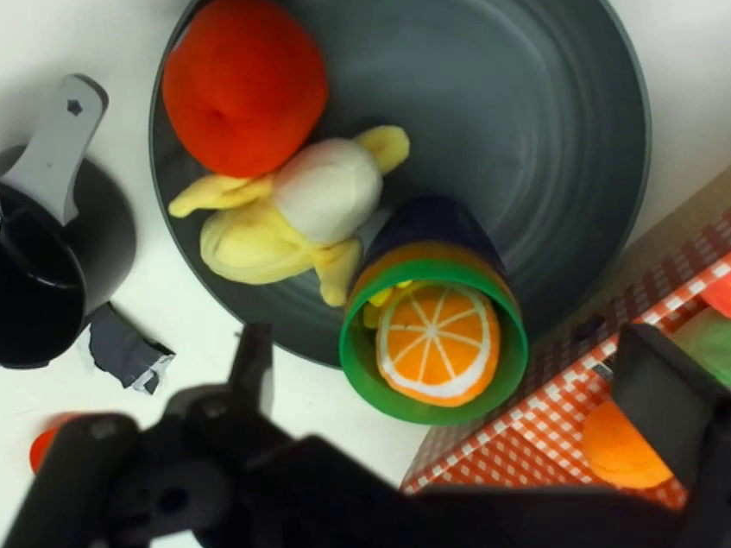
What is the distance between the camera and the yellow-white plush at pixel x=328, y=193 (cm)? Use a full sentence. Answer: From the lens, the yellow-white plush at pixel x=328, y=193 is about 29.3 cm away.
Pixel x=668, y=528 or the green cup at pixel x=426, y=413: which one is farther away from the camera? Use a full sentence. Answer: In terms of distance to the camera, between pixel x=668, y=528 and the green cup at pixel x=426, y=413 the larger belongs to the green cup at pixel x=426, y=413.
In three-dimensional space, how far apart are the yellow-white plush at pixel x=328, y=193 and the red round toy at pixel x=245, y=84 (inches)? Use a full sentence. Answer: The red round toy at pixel x=245, y=84 lies at a distance from the yellow-white plush at pixel x=328, y=193 of about 2.4 in.
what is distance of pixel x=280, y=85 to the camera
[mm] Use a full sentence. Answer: In camera coordinates, pixel x=280, y=85 has a depth of 268 mm.
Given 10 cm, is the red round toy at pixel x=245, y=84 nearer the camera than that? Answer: No.
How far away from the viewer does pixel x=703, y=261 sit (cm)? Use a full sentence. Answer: From the viewpoint of this photo, pixel x=703, y=261 is 27.1 cm away.
